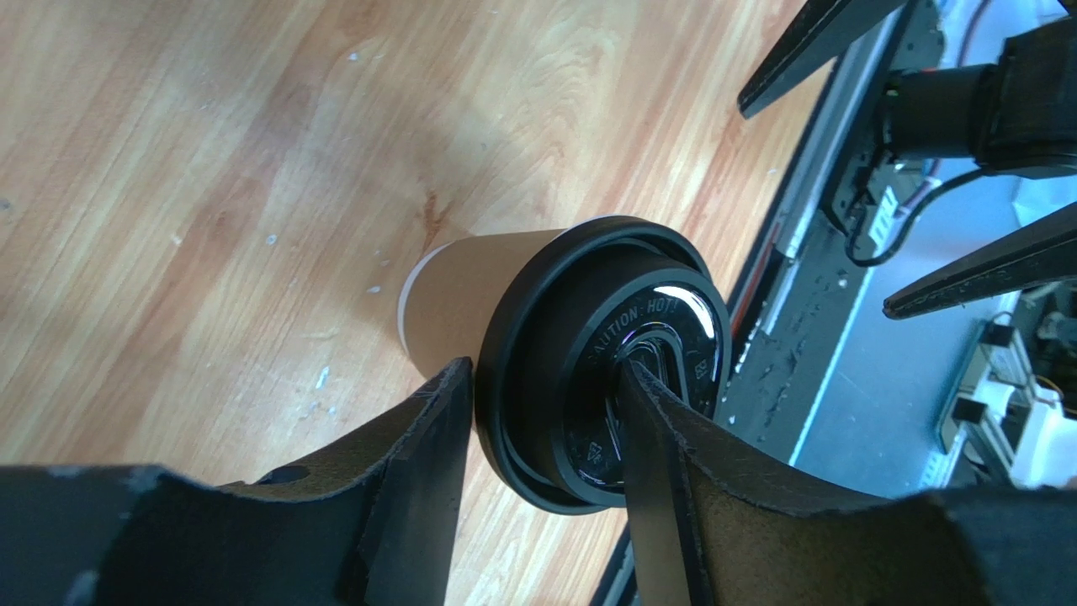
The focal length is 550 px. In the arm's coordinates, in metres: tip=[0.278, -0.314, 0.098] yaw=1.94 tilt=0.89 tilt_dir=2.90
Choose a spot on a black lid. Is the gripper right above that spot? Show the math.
Black lid: at (611, 300)
Where the gripper would land: (543, 377)
Gap right in the picture ≈ 0.006 m
Gap up in the picture ≈ 0.024 m
Picture right, in the arm's axes = (cos(yaw), sin(yaw)) = (cos(1.94), sin(1.94)) = (-0.361, 0.933)
Picture up, in the arm's axes = (-sin(yaw), cos(yaw)) = (-0.933, -0.361)
Move = gap right × picture right + gap up × picture up = 0.006 × (-0.361, 0.933) + 0.024 × (-0.933, -0.361) = (-0.025, -0.003) m
New position = tip + move = (0.278, -0.314) + (-0.025, -0.003) = (0.253, -0.317) m
Length of the move = √((-0.025)² + (-0.003)²) = 0.025 m
Lined up (within 0.02 m)? 0.025 ≥ 0.02, so no
